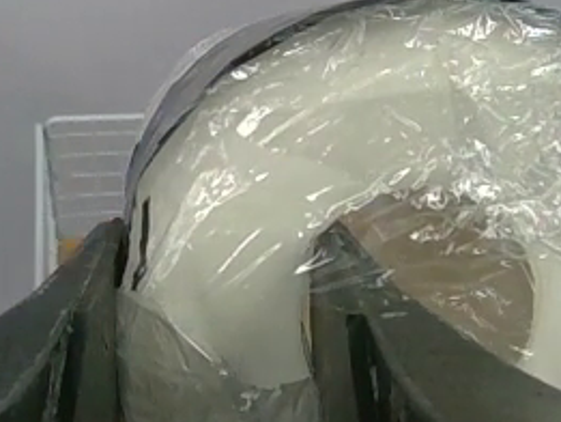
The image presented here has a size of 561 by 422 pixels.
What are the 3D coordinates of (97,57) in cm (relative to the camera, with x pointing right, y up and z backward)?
(-13.9, 11.7, -62.7)

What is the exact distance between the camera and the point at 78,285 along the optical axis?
0.11 m

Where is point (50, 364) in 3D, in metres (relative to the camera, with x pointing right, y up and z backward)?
(-0.024, -0.016, -0.086)

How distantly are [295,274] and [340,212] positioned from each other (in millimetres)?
12

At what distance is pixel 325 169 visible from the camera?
0.13 m

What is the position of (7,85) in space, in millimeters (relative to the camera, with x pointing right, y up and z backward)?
(-208, 96, -626)

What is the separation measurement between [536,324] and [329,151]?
4.3 cm

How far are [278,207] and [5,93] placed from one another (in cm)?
55.1

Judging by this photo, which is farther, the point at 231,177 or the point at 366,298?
the point at 231,177

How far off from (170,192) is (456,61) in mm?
53

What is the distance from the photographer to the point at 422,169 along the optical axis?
13.4cm

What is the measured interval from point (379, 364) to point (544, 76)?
0.249 feet

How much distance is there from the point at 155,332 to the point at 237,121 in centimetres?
3.5

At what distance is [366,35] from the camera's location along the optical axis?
5.61 inches

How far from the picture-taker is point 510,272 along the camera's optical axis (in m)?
0.14

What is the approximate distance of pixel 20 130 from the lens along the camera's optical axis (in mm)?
655

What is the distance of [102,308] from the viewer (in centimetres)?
11.2

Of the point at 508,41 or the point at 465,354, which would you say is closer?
the point at 465,354

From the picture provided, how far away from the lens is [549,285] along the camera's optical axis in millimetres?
138

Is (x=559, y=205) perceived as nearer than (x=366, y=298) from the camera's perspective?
No

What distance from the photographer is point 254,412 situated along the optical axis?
0.13 metres
